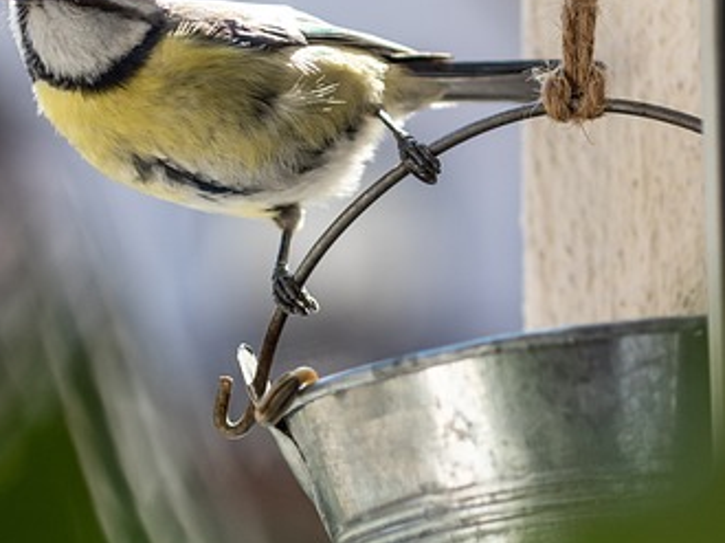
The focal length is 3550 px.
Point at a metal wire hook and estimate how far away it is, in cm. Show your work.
Pixel: (341, 223)
Endpoints: (214, 403), (622, 100)
Span in the image = √((622 − 214)² + (403 − 100)²) = 508 px
Actual span ≈ 8.9 cm
Depth = focal length × actual span ÷ span in the image = 3550 × 8.9 ÷ 508 = 62.2 cm
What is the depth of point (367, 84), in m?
0.85
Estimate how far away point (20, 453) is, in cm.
34.4
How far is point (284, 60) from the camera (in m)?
0.85
